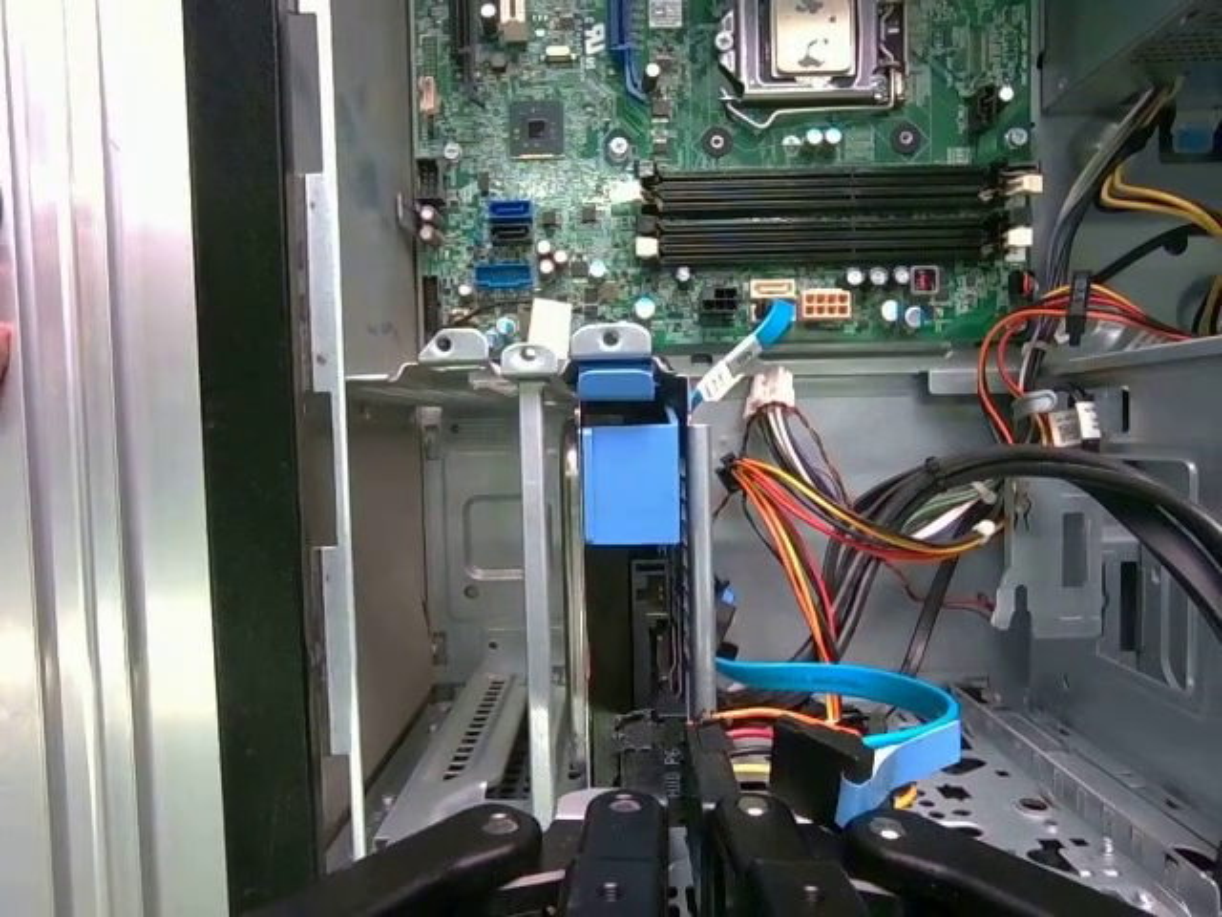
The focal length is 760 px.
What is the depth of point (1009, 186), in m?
0.290
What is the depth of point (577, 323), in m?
0.307
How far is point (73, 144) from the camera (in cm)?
32.4
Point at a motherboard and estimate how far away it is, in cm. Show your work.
Pixel: (673, 167)
Endpoints: (417, 176), (1037, 176)
Apparent span = 1037 − 417 = 620 px
Real span ≈ 24.2 cm
Depth = focal length × real span ÷ apparent span = 760 × 24.2 ÷ 620 = 29.7 cm
